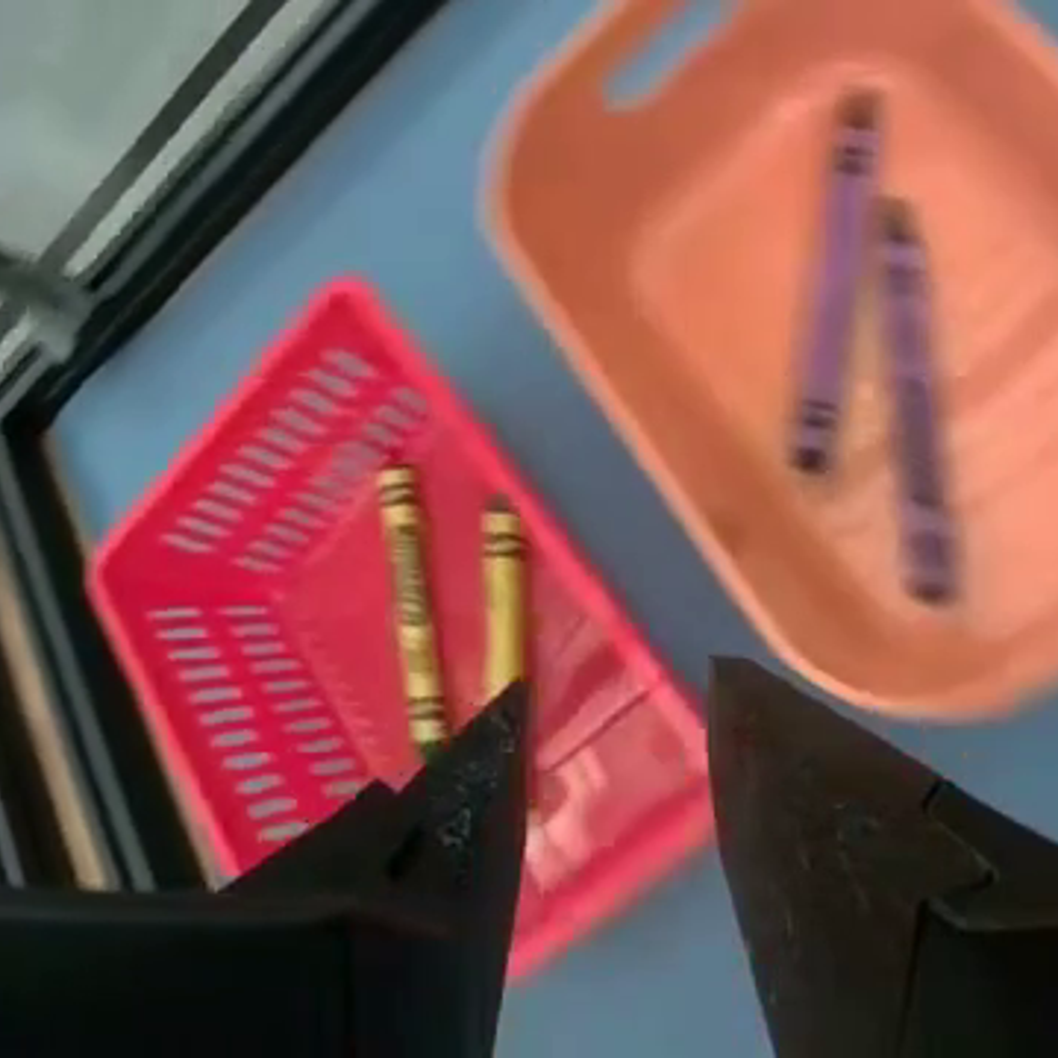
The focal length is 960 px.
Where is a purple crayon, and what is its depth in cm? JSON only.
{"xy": [859, 136], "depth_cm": 22.8}
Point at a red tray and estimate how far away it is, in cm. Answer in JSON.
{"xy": [239, 571], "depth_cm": 29.0}
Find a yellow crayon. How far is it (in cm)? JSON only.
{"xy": [401, 518], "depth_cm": 27.7}
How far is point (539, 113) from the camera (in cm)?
21.3
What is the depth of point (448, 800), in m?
0.070
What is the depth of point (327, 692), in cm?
28.9
